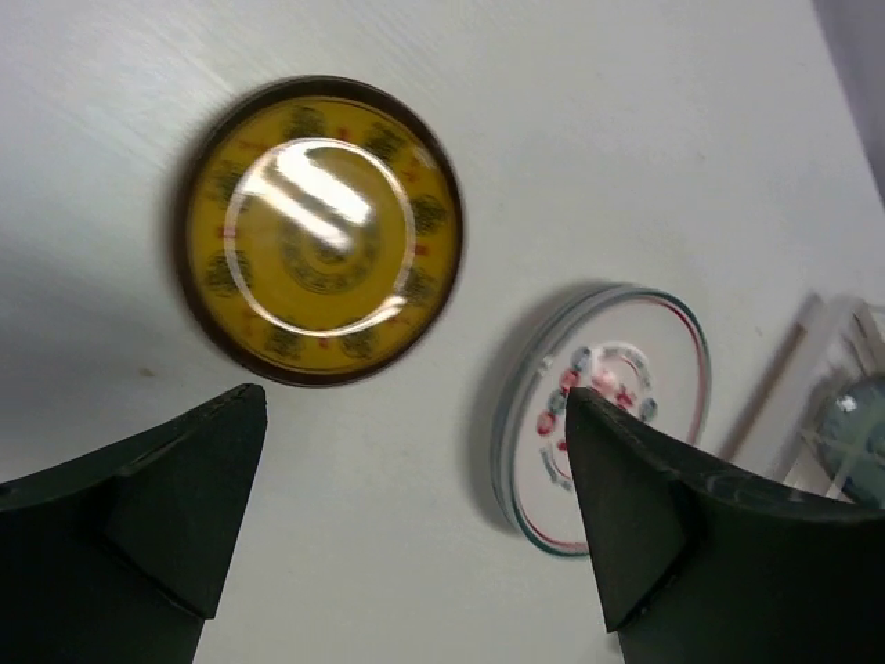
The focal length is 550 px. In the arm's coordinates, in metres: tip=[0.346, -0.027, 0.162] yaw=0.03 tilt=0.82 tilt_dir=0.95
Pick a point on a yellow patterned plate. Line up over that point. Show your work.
Yellow patterned plate: at (318, 238)
Spot straight below the gripper: (263, 307)
Gap right in the picture: about 0.030 m
Gap up in the picture: about 0.032 m
Picture right, in the arm's axes = (cos(yaw), sin(yaw)) = (cos(0.03), sin(0.03)) = (1.000, 0.030)
Picture up, in the arm's axes = (-sin(yaw), cos(yaw)) = (-0.030, 1.000)
Move = gap right * picture right + gap up * picture up = 0.030 * (1.000, 0.030) + 0.032 * (-0.030, 1.000) = (0.029, 0.033) m
Goal = tip + move = (0.346, -0.027) + (0.029, 0.033) = (0.375, 0.006) m
Distance to move = sqrt(0.029^2 + 0.033^2) = 0.044 m
Lined up before moving (within 0.02 m)? 0.044 >= 0.02, so no
